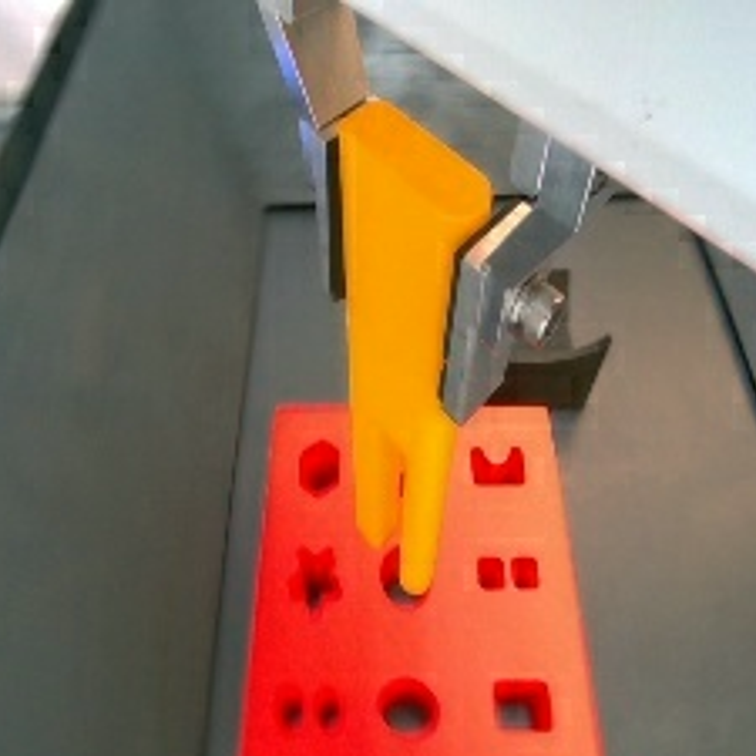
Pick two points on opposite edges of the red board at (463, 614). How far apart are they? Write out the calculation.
Actual size ≈ 22.8 cm
Edges: (257, 614), (579, 614)
Apparent size = 579 − 257 = 322 px
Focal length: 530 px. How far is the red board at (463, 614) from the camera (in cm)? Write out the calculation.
Depth = focal length × actual size ÷ apparent size = 530 × 22.8 ÷ 322 = 37.5 cm
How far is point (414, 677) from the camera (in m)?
0.355
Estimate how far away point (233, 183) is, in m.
0.584
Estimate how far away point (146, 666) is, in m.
0.363
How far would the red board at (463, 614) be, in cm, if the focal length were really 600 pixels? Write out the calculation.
Depth = focal length × actual size ÷ apparent size = 600 × 22.8 ÷ 322 = 42.5 cm
